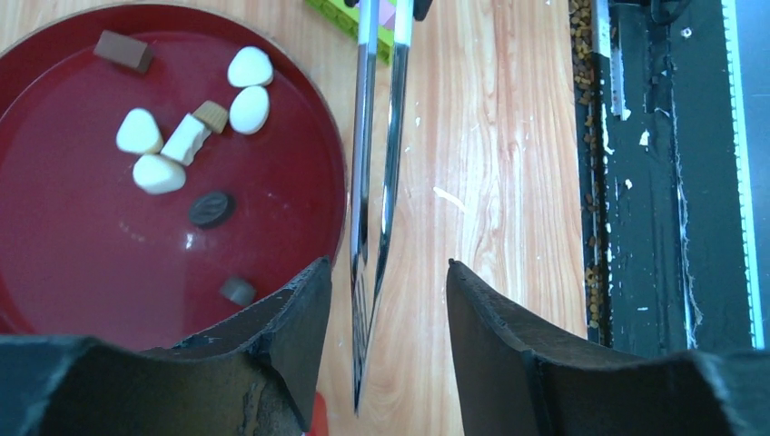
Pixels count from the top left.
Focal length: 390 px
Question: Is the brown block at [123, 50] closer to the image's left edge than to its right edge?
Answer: Yes

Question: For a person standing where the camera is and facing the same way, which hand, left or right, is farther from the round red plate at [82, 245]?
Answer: Right

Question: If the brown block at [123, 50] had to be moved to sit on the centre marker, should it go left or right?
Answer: Right

